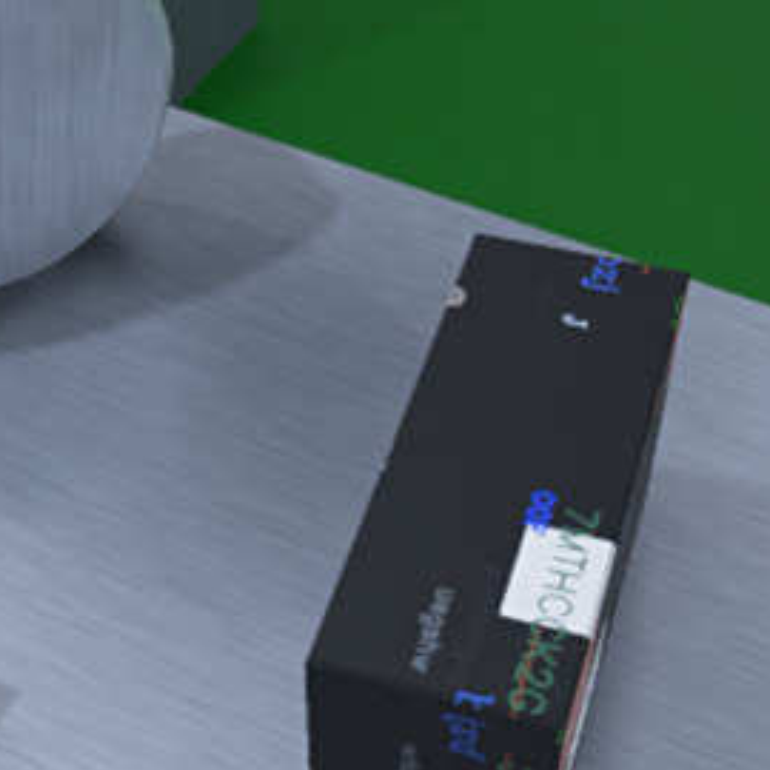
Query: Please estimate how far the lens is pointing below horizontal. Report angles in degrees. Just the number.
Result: 46
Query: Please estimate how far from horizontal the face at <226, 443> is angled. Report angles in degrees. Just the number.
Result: 0
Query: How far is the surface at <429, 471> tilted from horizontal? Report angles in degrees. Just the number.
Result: 0
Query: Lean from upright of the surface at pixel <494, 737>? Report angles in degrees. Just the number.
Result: 0
